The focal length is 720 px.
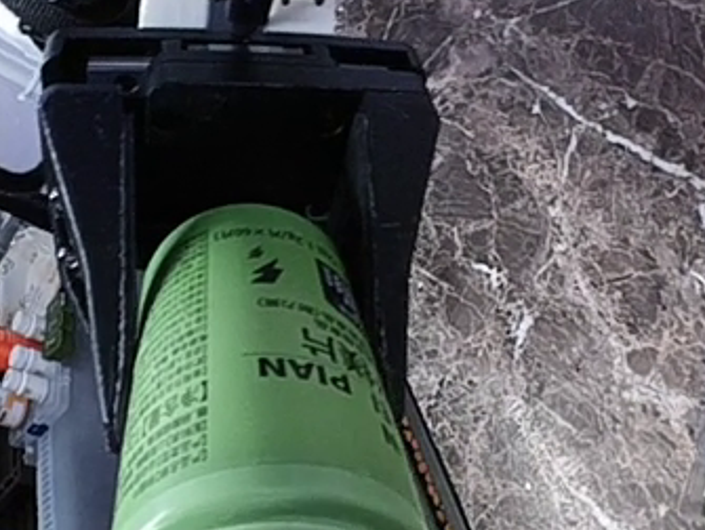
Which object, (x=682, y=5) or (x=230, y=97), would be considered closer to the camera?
(x=230, y=97)

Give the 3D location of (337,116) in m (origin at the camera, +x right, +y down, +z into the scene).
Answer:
(-0.003, -0.036, 0.175)

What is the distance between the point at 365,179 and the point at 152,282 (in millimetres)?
53

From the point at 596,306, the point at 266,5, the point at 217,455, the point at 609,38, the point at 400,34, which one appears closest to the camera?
the point at 217,455

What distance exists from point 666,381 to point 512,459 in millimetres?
94

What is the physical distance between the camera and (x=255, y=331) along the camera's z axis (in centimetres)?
11.7

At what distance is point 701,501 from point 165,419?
0.933 ft

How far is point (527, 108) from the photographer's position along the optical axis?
46.8cm

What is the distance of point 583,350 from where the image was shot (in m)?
0.375

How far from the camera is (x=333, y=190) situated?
0.616 feet

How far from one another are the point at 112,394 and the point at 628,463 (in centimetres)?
27.9

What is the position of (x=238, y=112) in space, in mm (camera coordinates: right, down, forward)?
(-27, -37, 168)

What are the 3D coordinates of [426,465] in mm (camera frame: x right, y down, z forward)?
(45, 120, 419)

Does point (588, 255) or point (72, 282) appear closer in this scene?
point (72, 282)

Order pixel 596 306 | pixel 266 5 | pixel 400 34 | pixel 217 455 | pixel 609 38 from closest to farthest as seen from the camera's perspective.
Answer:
1. pixel 217 455
2. pixel 266 5
3. pixel 596 306
4. pixel 609 38
5. pixel 400 34

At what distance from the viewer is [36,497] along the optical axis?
754 mm

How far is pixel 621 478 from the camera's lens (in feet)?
1.085

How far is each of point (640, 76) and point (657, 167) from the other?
67 mm

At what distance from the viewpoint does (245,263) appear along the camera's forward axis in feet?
0.442

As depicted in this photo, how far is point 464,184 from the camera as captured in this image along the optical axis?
486 millimetres

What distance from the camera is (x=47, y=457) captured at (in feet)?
2.530

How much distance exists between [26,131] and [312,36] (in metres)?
0.661

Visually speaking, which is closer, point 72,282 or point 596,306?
point 72,282
